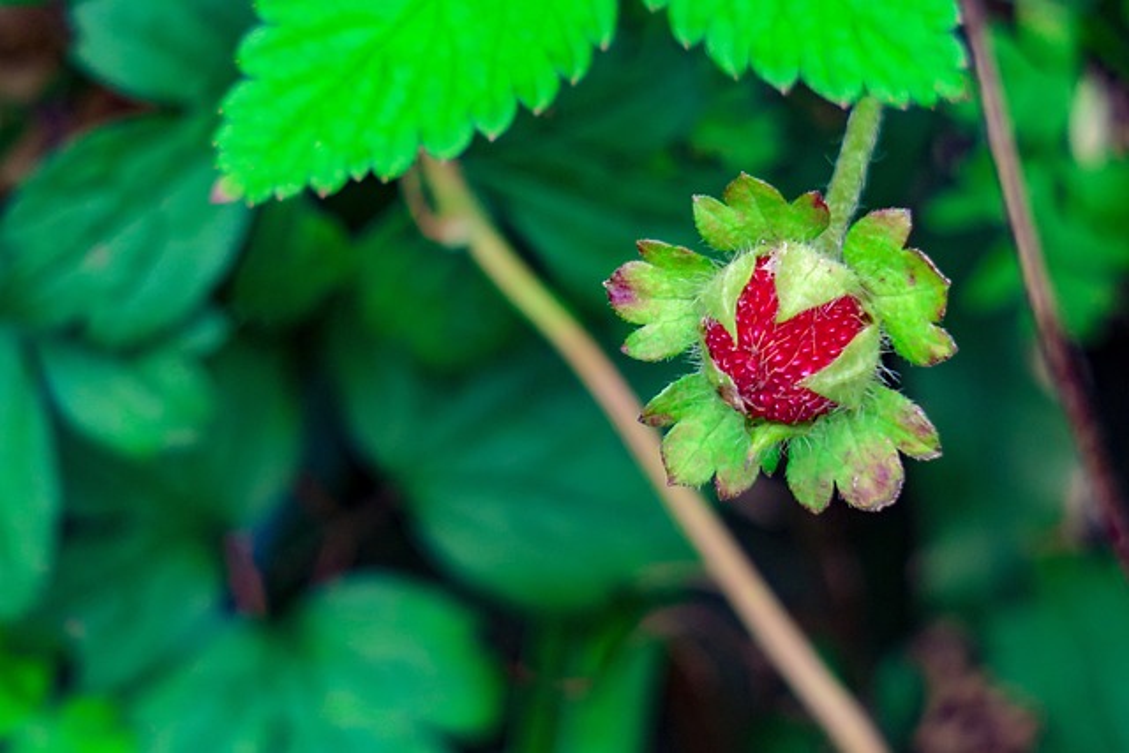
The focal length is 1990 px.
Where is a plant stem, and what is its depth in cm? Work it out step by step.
Location: (851, 171)
Opposite edges: (829, 254), (870, 97)
Apparent size = √((870 − 829)² + (254 − 97)²) = 162 px
Physical size ≈ 1.0 cm
Distance = focal length × physical size ÷ apparent size = 1990 × 1.0 ÷ 162 = 12.3 cm
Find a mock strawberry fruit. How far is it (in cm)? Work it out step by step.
Location: (785, 344)
Opposite edges: (658, 242), (902, 478)
Apparent size = √((902 − 658)² + (478 − 242)²) = 339 px
Physical size ≈ 2.1 cm
Distance = focal length × physical size ÷ apparent size = 1990 × 2.1 ÷ 339 = 12.3 cm
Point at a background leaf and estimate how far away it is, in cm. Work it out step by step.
Location: (508, 475)
Opposite edges: (336, 355), (657, 570)
Apparent size = √((657 − 336)² + (570 − 355)²) = 386 px
Physical size ≈ 3.7 cm
Distance = focal length × physical size ÷ apparent size = 1990 × 3.7 ÷ 386 = 19.1 cm
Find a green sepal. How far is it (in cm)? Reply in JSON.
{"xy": [859, 452], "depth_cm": 12.4}
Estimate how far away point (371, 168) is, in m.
0.130
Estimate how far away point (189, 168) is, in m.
0.155
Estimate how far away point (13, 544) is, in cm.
16.0
